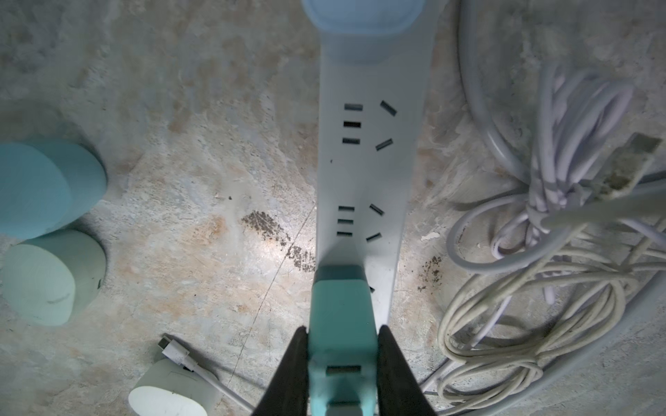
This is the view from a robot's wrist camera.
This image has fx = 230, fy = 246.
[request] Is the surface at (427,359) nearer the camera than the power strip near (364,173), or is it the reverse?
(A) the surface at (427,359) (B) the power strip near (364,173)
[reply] (B) the power strip near (364,173)
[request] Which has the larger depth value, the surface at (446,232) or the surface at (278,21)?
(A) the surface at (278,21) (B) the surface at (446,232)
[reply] (B) the surface at (446,232)
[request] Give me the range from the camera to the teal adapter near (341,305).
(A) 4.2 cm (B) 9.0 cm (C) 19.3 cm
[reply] (B) 9.0 cm
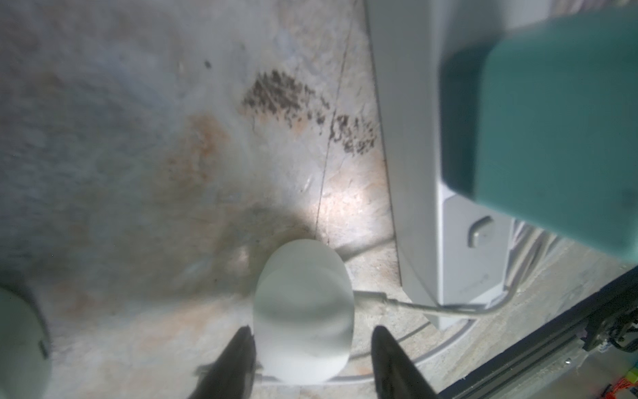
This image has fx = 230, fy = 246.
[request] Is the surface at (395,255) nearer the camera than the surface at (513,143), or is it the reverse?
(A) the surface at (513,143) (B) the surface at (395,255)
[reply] (A) the surface at (513,143)
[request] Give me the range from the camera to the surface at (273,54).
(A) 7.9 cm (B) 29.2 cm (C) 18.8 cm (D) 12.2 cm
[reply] (A) 7.9 cm
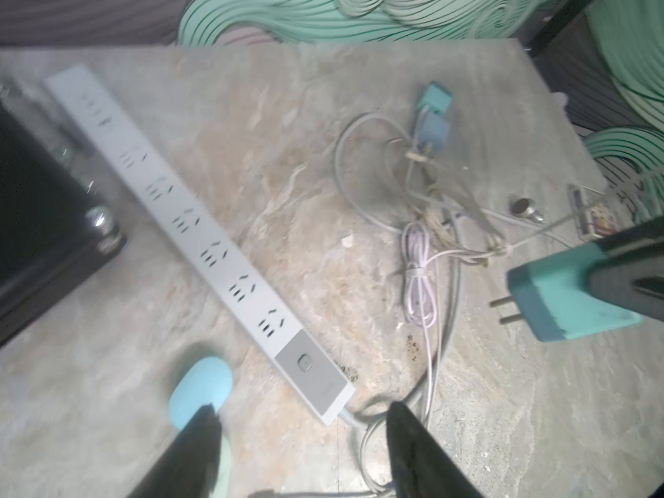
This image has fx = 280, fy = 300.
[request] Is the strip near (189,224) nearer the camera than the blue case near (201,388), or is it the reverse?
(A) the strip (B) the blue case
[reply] (B) the blue case
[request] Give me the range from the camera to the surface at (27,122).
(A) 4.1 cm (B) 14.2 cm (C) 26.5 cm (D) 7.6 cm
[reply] (C) 26.5 cm
